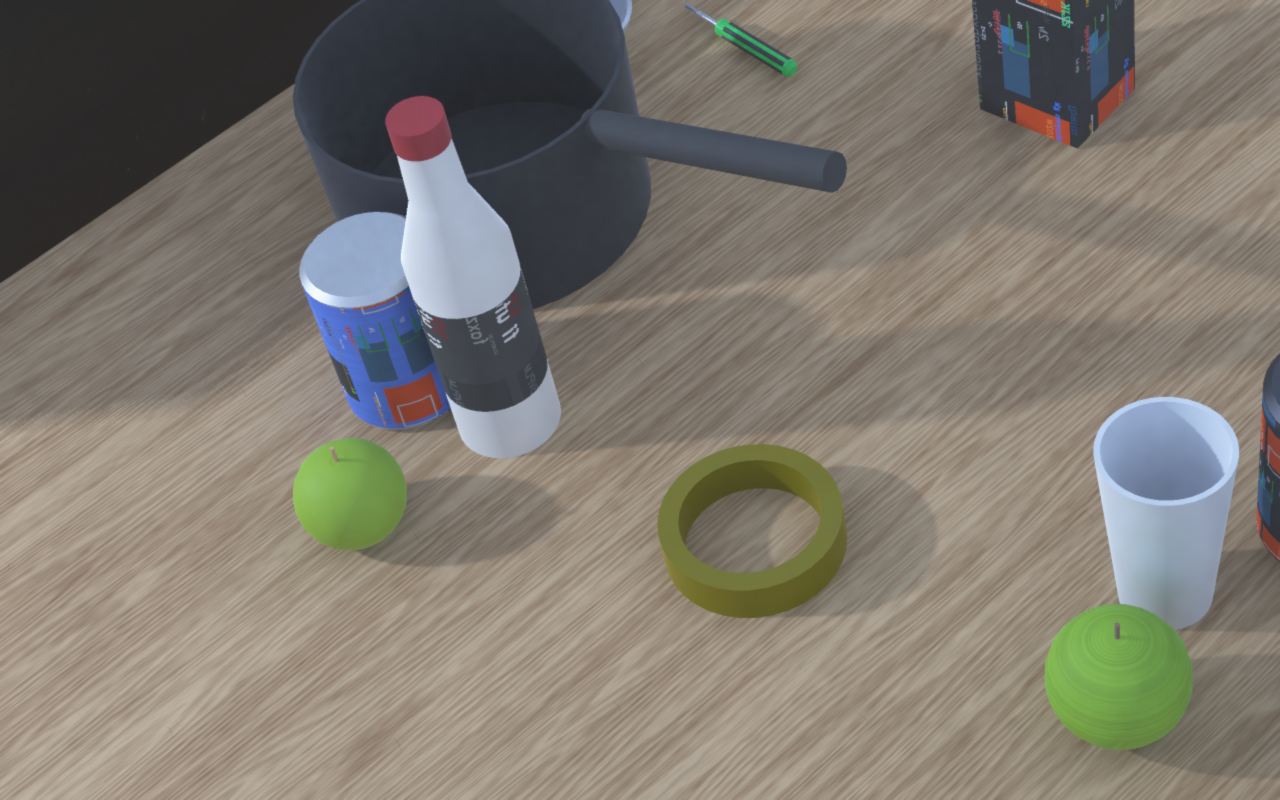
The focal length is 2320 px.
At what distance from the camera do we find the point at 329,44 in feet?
4.636

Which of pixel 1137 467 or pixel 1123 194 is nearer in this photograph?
pixel 1137 467

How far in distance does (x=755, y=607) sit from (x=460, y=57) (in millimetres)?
465

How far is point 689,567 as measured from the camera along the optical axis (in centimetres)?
120.4

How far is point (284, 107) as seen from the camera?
1.551 metres

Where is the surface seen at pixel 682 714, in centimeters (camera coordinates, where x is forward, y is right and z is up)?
(117.3, 2.2, -15.9)

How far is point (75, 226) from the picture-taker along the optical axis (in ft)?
5.202

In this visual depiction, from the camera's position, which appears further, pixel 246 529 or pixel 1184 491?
pixel 246 529

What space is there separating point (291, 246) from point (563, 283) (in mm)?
193

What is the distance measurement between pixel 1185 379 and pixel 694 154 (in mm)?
295

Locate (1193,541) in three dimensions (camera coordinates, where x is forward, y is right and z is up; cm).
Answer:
(109.6, 26.2, -6.7)

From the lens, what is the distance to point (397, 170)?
1483mm

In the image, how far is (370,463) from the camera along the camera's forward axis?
49.24 inches

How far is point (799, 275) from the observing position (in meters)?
1.366

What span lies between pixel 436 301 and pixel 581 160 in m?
0.157

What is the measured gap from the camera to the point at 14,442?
1382 millimetres

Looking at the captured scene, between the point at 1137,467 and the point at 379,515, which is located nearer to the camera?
the point at 1137,467
